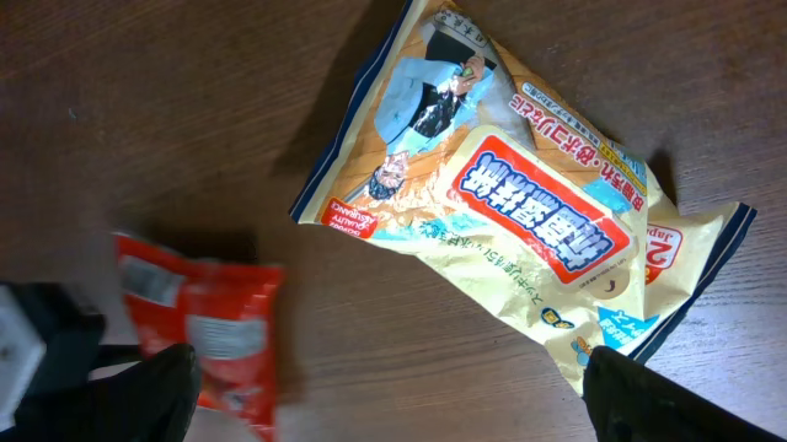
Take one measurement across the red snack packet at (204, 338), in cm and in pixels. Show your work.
Real span ≈ 8.8 cm
Opposite edges: (137, 335), (271, 342)
Span in the image = sqrt((271 - 137)^2 + (342 - 335)^2) = 134 px
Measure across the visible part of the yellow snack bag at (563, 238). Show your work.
Real span ≈ 19.8 cm
Opposite edges: (352, 97), (682, 318)
Span in the image = sqrt((682 - 352)^2 + (318 - 97)^2) = 397 px
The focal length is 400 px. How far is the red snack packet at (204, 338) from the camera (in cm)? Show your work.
Distance = focal length * real span / span in the image = 400 * 8.8 / 134 = 26.3 cm
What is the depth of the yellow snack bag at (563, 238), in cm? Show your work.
Distance = focal length * real span / span in the image = 400 * 19.8 / 397 = 19.9 cm
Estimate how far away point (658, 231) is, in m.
0.195
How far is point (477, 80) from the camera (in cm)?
17.3
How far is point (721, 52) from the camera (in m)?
0.198
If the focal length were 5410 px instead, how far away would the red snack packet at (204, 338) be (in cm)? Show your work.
Distance = focal length * real span / span in the image = 5410 * 8.8 / 134 = 355.3 cm
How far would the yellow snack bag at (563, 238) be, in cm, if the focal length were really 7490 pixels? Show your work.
Distance = focal length * real span / span in the image = 7490 * 19.8 / 397 = 373.6 cm
